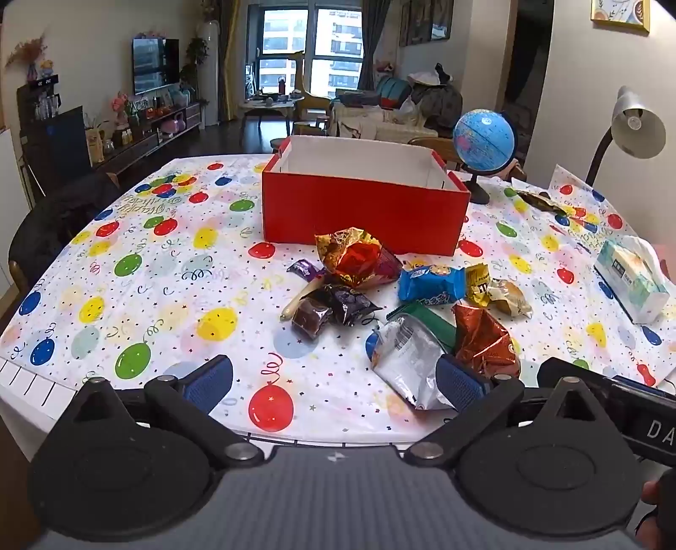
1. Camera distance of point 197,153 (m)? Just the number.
3.014
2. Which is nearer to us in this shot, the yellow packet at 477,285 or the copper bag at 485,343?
copper bag
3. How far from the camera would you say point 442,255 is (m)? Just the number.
0.449
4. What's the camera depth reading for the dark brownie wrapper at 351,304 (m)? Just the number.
0.316
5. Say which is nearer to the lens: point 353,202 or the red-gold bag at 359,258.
red-gold bag at 359,258
